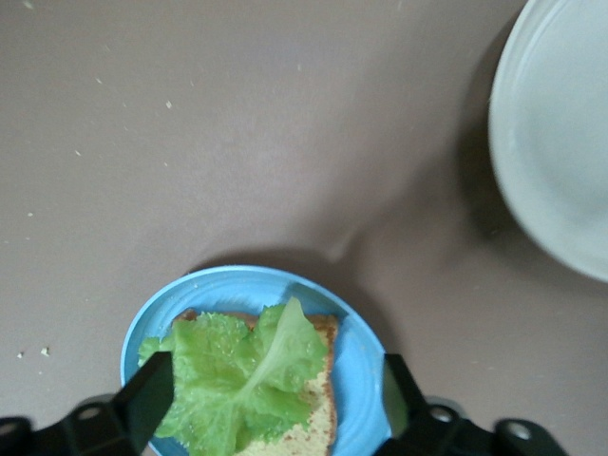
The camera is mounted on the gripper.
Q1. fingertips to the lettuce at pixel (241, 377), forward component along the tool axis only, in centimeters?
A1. Around 6.4 cm forward.

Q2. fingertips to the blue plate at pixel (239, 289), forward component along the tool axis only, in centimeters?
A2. Around 8.8 cm forward.

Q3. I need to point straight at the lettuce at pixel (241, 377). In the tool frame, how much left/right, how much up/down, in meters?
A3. It's 0.029 m to the left and 0.042 m down.

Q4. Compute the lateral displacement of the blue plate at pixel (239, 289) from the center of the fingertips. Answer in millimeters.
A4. Best guess: 34 mm to the left.

